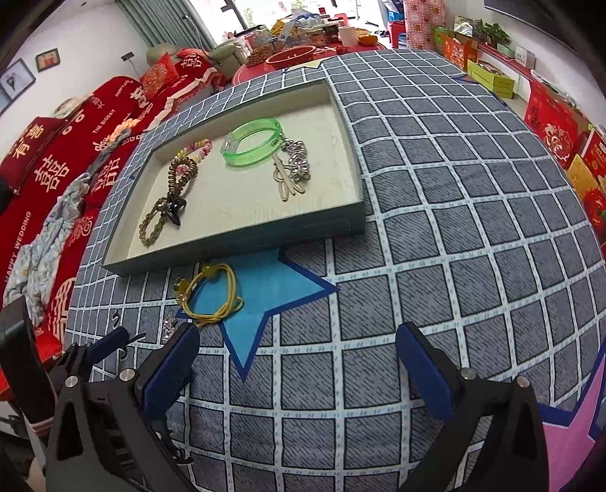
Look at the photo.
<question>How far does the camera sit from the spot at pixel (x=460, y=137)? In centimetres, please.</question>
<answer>I'd say 16.8 cm.</answer>
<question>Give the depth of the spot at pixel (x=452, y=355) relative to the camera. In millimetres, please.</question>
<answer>The spot at pixel (x=452, y=355) sits about 106 mm away.</answer>
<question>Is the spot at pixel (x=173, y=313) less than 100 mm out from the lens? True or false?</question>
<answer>false</answer>
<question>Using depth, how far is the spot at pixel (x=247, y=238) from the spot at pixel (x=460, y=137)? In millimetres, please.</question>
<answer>I get 227 mm.</answer>
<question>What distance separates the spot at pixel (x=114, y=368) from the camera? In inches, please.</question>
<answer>7.1 in from the camera.</answer>
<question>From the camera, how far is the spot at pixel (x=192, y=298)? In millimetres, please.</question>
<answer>Roughly 183 mm from the viewpoint.</answer>
